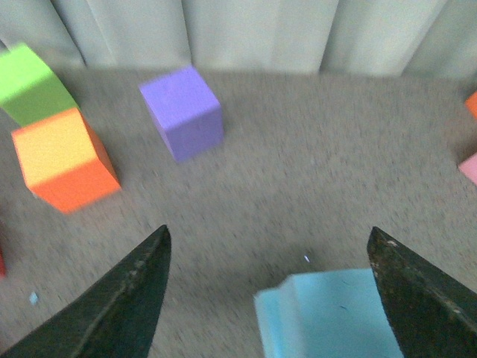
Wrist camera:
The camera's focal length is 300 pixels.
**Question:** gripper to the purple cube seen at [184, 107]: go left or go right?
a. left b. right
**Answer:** a.

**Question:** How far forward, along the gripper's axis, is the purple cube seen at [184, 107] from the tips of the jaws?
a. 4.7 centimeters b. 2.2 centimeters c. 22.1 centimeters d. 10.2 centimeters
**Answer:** c.

